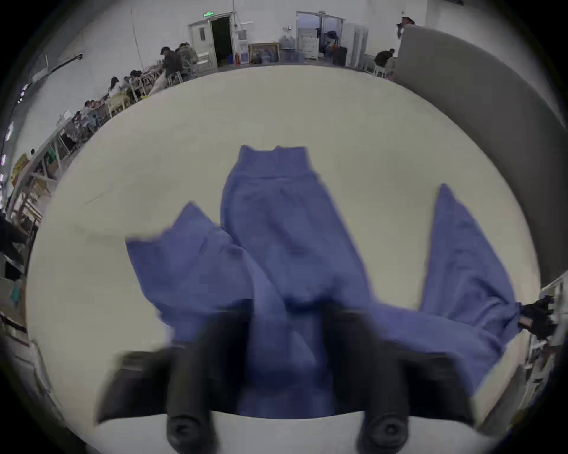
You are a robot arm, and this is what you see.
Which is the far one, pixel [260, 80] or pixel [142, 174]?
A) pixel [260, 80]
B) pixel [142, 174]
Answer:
A
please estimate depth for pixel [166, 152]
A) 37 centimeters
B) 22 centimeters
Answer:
B
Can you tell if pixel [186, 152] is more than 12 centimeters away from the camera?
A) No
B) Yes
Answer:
B
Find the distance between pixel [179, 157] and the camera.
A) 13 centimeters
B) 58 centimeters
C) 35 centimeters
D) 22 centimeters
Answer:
D
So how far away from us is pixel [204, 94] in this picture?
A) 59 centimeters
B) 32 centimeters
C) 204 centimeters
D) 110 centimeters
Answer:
B
